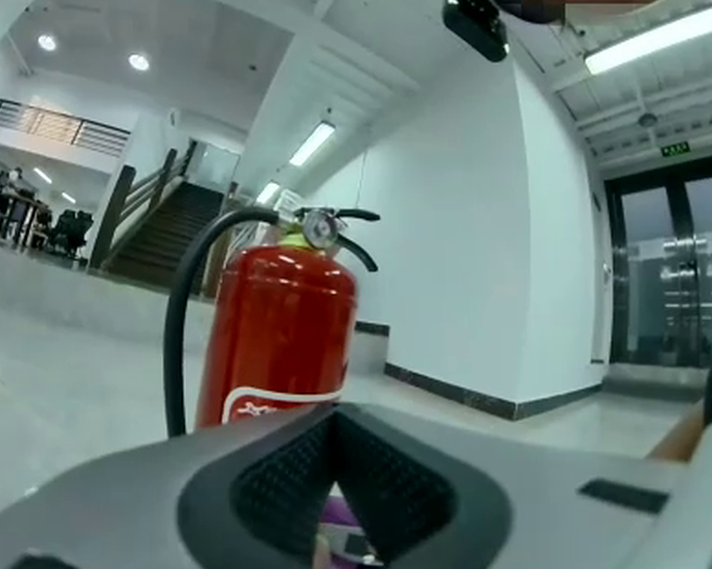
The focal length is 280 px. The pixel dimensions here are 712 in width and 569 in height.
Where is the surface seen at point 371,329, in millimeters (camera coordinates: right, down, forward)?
(131, 377, 2299)

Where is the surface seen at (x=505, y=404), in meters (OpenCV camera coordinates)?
(0.745, 0.601, 1.249)

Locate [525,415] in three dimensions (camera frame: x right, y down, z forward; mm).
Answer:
(884, 686, 1265)

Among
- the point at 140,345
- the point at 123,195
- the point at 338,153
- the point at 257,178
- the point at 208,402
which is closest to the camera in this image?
the point at 208,402

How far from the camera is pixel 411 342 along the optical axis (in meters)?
1.898

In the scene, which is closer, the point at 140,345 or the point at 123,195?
the point at 140,345

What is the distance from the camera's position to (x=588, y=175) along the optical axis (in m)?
2.226

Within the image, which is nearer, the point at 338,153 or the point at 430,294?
the point at 430,294

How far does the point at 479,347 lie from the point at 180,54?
25.935 feet

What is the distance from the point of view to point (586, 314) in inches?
73.61

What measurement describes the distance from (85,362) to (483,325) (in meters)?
1.859

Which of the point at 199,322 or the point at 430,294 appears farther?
the point at 430,294

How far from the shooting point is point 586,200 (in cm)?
206.6

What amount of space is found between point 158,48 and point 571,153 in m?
7.991

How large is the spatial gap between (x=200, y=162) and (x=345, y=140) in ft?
18.566

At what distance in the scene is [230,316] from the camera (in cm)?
19.7

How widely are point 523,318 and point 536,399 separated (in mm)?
492

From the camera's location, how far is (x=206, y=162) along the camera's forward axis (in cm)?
700.6

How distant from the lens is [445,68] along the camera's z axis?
2143mm

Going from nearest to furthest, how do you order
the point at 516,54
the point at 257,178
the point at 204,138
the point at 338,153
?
the point at 516,54, the point at 338,153, the point at 257,178, the point at 204,138

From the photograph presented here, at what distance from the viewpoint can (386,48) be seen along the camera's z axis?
208.6 centimetres

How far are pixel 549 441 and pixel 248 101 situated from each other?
829.4cm

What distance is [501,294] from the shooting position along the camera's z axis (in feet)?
4.677
